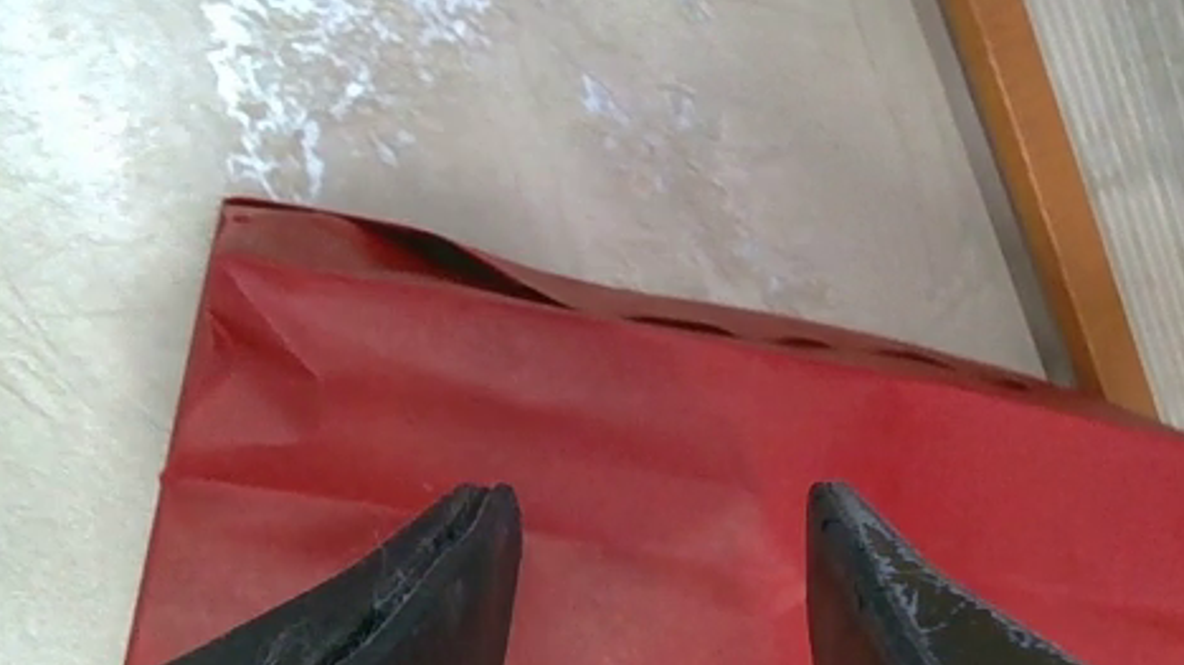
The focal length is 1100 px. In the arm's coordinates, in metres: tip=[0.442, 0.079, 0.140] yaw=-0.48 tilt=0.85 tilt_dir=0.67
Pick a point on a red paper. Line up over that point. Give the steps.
Red paper: at (409, 366)
Spot straight below the gripper: (556, 441)
Error right in the picture ≈ -0.024 m
Error up in the picture ≈ 0.013 m
Picture right, in the arm's axes = (cos(yaw), sin(yaw)) = (cos(-0.48), sin(-0.48)) = (0.887, -0.462)
Picture up, in the arm's axes = (-sin(yaw), cos(yaw)) = (0.462, 0.887)
Move = error right × picture right + error up × picture up = -0.024 × (0.887, -0.462) + 0.013 × (0.462, 0.887) = (-0.015, 0.023) m
New position = tip + move = (0.442, 0.079) + (-0.015, 0.023) = (0.427, 0.102) m
Distance to move = √((-0.015)² + 0.023²) = 0.027 m
Lined up already (within 0.02 m)? 0.027 ≥ 0.02, so no
